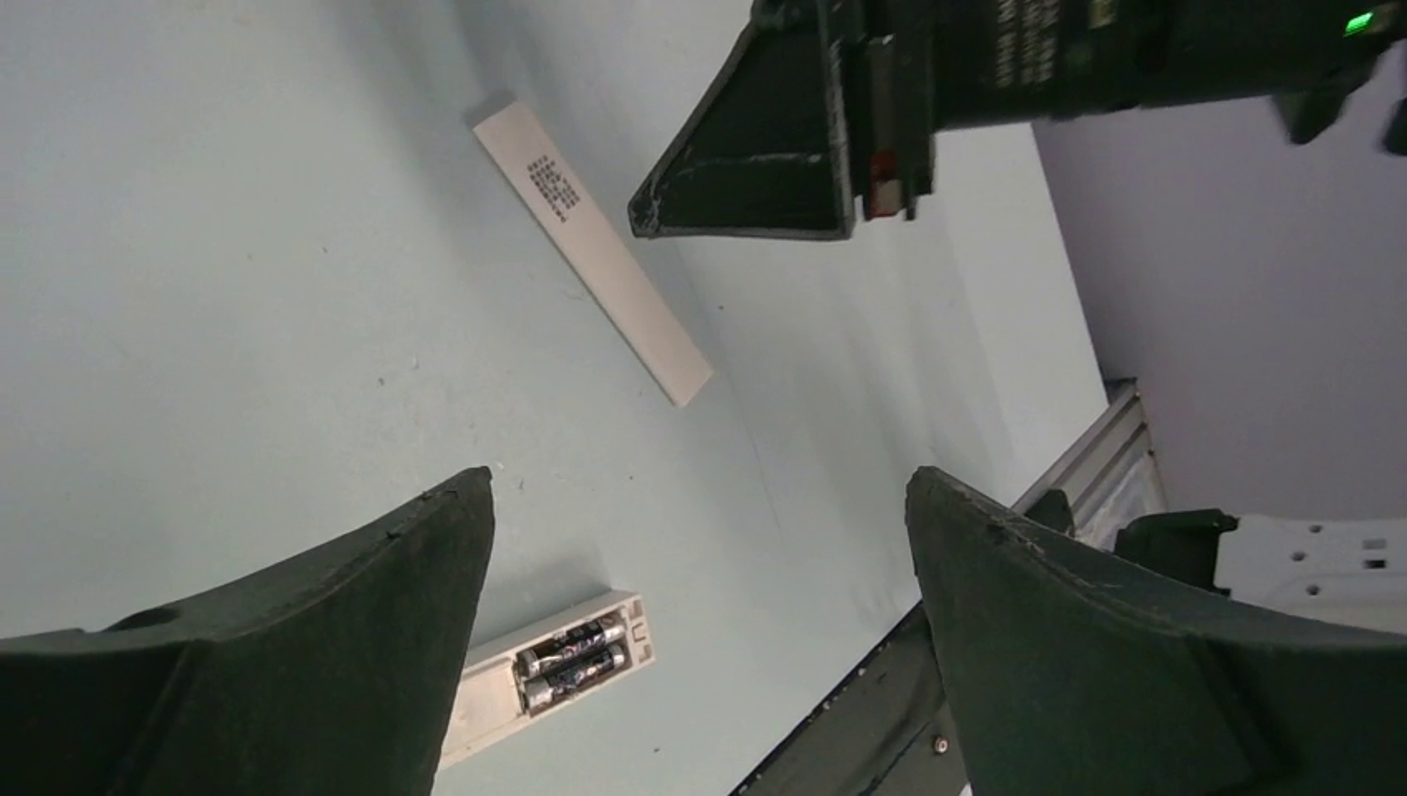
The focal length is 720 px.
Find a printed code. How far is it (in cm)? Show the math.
Location: (555, 186)
Edge pixels: (536, 161), (570, 208)
Size in the image = sqrt((570 - 536)^2 + (208 - 161)^2) = 58 px
True size ≈ 2.4 cm
Distance from the camera = focal length * true size / size in the image = 720 * 2.4 / 58 = 29.8 cm
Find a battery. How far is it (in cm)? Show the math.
Location: (588, 637)
Edge pixels: (520, 668), (621, 622)
Size in the image = sqrt((621 - 520)^2 + (668 - 622)^2) = 111 px
True size ≈ 4.3 cm
Distance from the camera = focal length * true size / size in the image = 720 * 4.3 / 111 = 27.9 cm
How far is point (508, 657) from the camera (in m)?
0.255
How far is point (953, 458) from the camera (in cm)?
48.7
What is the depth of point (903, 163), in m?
0.199
